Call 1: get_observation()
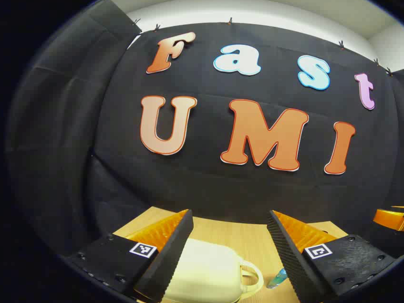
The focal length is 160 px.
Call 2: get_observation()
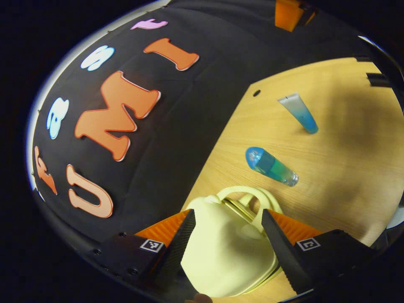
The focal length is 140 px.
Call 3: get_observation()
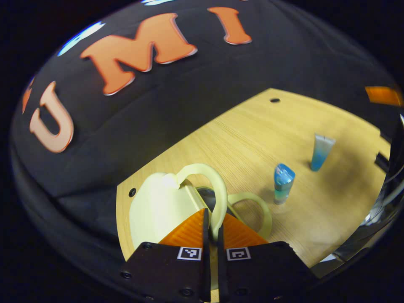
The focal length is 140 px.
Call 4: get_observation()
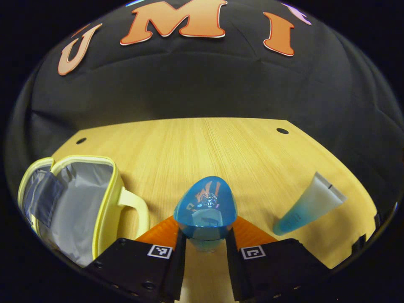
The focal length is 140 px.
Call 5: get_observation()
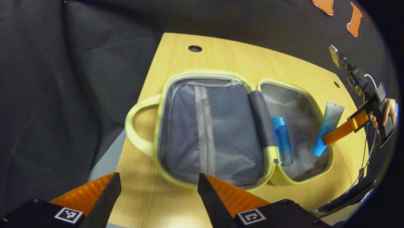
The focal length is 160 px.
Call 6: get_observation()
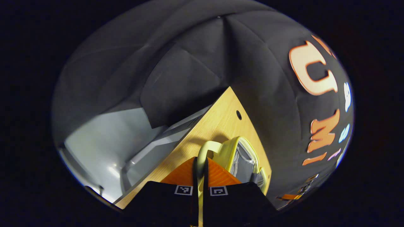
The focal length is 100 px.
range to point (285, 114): 0.475 metres
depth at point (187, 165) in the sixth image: 0.111 metres
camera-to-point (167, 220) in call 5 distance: 0.215 metres
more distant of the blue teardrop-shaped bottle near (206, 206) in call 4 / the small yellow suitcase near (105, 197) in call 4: The small yellow suitcase
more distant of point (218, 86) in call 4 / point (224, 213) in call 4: Point (218, 86) in call 4
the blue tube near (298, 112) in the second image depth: 0.225 metres
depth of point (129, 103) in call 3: 0.458 metres
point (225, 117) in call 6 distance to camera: 0.378 metres
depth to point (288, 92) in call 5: 0.418 metres
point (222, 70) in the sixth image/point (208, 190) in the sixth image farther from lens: Point (222, 70) in the sixth image
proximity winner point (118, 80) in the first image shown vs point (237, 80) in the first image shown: Point (237, 80) in the first image shown
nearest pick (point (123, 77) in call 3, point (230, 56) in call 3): Point (123, 77) in call 3
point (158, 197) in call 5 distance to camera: 0.237 metres
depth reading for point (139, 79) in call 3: 0.426 metres
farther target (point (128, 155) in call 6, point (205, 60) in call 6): Point (128, 155) in call 6
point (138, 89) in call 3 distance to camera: 0.443 metres
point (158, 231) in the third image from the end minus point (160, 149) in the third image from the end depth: -0.269 metres
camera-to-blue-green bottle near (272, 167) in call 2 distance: 0.205 metres
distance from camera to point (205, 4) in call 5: 0.496 metres
